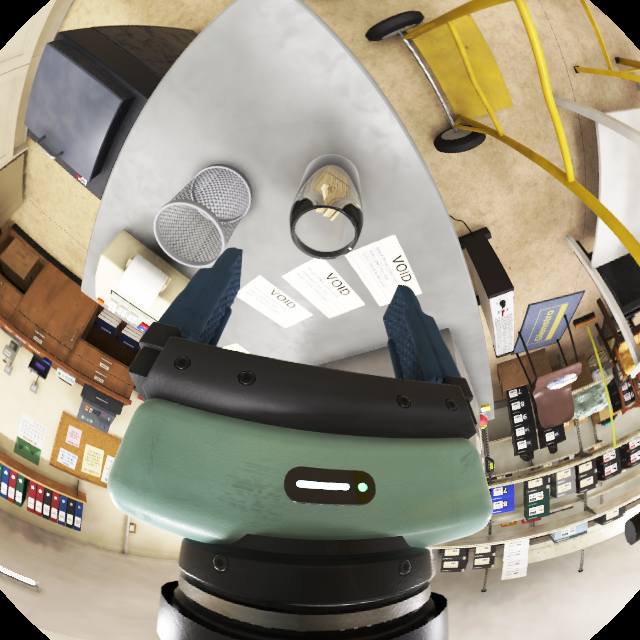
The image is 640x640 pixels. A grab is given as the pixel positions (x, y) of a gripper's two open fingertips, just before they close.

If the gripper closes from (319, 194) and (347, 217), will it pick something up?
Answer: No

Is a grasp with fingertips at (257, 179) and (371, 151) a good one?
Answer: No

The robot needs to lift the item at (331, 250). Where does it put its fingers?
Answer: [[280, 209], [374, 220]]

